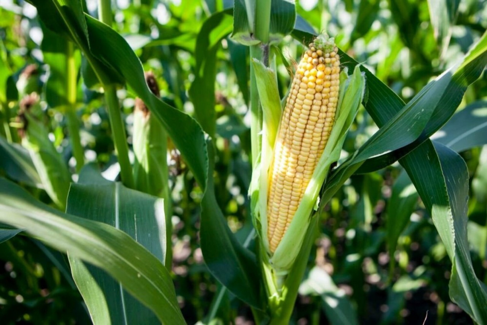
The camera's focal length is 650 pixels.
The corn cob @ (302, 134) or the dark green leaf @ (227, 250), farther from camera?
the dark green leaf

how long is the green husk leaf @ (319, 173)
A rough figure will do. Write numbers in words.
eighteen centimetres

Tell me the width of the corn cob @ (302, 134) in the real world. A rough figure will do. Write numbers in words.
four centimetres

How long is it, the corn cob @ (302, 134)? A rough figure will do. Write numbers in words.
nineteen centimetres

